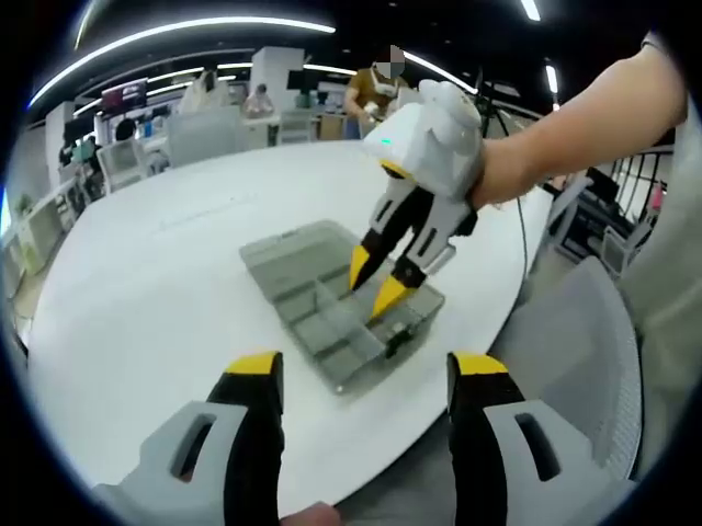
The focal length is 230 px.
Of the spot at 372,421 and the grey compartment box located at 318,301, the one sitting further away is the grey compartment box located at 318,301.
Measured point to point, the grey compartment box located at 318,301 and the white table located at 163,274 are 27.9 cm apart.
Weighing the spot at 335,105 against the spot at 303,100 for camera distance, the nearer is the spot at 303,100.
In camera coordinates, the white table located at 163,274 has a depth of 28.5 cm.
